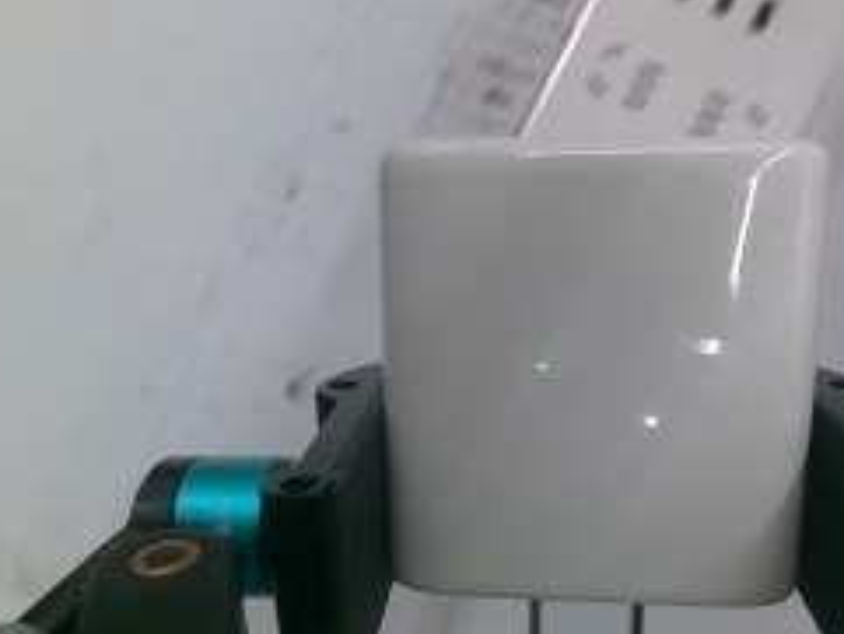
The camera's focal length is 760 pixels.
Measuring distance in pixels from the image's bottom edge, which of the power strip or the white charger is farther?
the power strip

If the photo is trimmed a little at a time from the bottom, which of the power strip or the white charger gets cut off first?
the white charger

If a depth cutoff kept only the closer of the white charger and the power strip, would the white charger be cut out?
no

In a left-to-right mirrored copy of this picture, which half holds the power strip: left or right?
left

